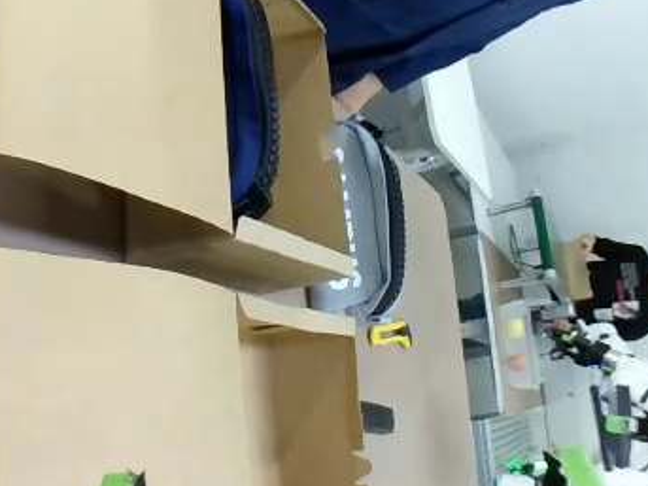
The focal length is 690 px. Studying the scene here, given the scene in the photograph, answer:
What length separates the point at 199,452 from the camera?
1.029ft

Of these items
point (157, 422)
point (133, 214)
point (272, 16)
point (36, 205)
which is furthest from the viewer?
point (272, 16)

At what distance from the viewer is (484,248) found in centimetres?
218.1

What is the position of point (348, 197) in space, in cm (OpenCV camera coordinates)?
(2.5, -4.6, 69.3)

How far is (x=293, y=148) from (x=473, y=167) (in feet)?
3.945

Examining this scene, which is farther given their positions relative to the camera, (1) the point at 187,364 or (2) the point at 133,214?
(2) the point at 133,214

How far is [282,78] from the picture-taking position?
0.613 meters

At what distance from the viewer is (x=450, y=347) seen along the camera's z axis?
1134mm

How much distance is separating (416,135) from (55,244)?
1.254 m

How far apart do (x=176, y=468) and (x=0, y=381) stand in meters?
0.107

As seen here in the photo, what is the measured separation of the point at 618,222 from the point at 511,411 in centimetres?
174.0

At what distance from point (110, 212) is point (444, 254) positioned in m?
0.864

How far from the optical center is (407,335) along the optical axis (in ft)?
3.003

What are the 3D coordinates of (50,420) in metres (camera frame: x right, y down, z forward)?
(-0.099, 0.063, 0.228)

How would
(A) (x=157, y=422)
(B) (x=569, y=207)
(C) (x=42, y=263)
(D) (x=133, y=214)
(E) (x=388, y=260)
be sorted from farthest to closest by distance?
1. (B) (x=569, y=207)
2. (E) (x=388, y=260)
3. (D) (x=133, y=214)
4. (A) (x=157, y=422)
5. (C) (x=42, y=263)

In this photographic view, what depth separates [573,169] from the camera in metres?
3.585

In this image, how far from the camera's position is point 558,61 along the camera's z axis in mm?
2983

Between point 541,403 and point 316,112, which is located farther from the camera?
point 541,403

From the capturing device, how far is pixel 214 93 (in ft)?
1.332

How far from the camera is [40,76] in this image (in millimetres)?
270

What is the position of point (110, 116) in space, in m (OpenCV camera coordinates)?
(-0.100, -0.061, 0.310)

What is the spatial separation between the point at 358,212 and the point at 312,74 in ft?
0.529

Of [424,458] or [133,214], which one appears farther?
[424,458]
